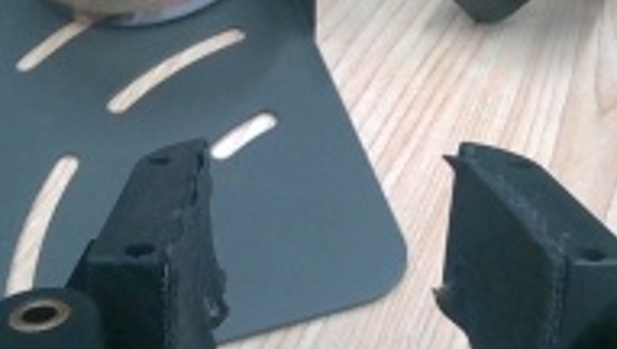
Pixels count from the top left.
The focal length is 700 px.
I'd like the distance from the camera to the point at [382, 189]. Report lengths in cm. 21.8 cm
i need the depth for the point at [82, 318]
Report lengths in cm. 6.9 cm
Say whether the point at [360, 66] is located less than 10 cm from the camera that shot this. No
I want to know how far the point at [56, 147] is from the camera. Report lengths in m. 0.223 m
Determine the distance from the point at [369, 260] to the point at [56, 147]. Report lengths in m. 0.107 m
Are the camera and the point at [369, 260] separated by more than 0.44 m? No
